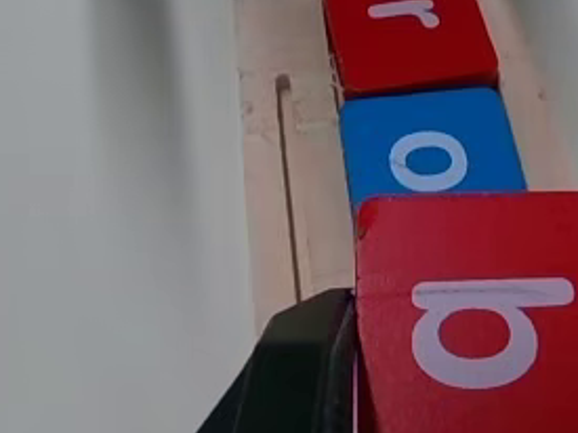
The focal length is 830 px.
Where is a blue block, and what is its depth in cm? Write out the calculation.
Location: (427, 141)
Edge pixels: (345, 155), (510, 136)
Size in the image = sqrt((510 - 345)**2 + (155 - 136)**2) = 166 px
True size ~ 3.1 cm
Distance = focal length * true size / size in the image = 830 * 3.1 / 166 = 15.5 cm
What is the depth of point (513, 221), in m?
0.100
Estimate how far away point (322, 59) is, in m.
0.170
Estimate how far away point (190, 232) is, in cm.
16.0
